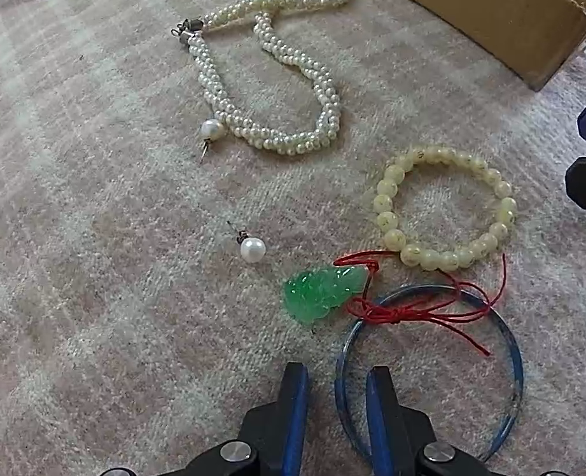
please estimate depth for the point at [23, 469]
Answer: 96 millimeters
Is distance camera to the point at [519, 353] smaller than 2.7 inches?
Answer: no
